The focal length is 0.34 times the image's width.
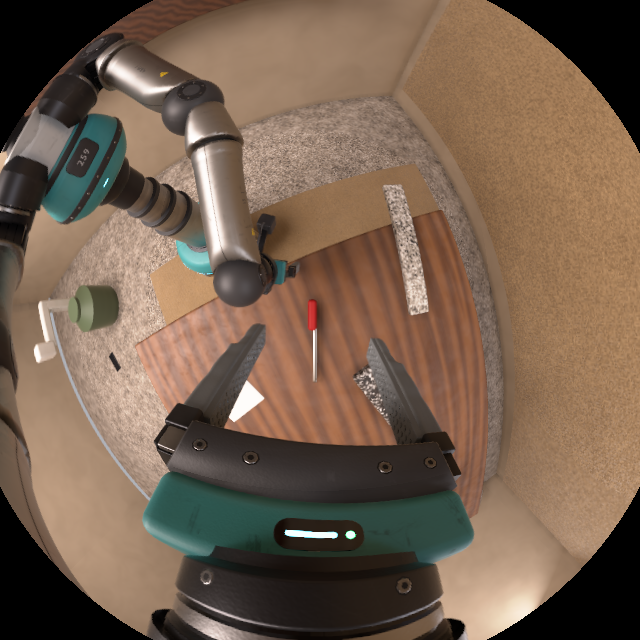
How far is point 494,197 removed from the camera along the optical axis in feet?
2.729

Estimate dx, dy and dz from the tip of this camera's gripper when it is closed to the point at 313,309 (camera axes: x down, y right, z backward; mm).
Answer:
(-40, -13, -319)

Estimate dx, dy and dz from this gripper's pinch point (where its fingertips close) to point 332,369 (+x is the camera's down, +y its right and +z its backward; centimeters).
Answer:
(10.6, 3.3, -36.1)

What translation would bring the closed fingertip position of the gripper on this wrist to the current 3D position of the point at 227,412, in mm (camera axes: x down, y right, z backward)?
(27, -41, 79)

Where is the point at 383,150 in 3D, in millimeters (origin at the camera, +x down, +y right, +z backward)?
(-1164, 436, -1132)

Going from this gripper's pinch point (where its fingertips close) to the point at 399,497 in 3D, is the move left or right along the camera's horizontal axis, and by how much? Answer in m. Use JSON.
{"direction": "right", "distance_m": 0.022}

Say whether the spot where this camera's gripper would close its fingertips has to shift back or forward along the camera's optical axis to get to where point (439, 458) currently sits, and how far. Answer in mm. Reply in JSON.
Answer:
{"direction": "back", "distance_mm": 116}

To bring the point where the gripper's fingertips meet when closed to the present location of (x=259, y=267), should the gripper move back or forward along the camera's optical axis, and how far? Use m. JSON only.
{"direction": "forward", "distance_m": 0.082}

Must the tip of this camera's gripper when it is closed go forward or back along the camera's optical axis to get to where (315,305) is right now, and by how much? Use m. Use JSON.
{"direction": "forward", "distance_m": 0.319}

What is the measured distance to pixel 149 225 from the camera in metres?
0.450

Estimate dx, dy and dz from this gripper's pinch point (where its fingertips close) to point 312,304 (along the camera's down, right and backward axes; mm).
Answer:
(-51, -15, -317)

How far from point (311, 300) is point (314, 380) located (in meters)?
0.192

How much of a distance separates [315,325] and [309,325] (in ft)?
0.045

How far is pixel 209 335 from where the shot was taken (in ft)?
1.648

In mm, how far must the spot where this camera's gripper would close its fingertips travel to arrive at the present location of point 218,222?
172

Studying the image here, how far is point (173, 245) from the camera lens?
1148 millimetres

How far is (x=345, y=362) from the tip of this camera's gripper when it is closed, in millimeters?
376

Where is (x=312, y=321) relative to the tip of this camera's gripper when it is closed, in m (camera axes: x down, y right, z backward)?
(-0.013, -0.015, -0.322)

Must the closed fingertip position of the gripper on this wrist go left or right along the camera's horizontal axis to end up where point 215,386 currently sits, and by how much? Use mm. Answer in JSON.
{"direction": "left", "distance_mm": 44}
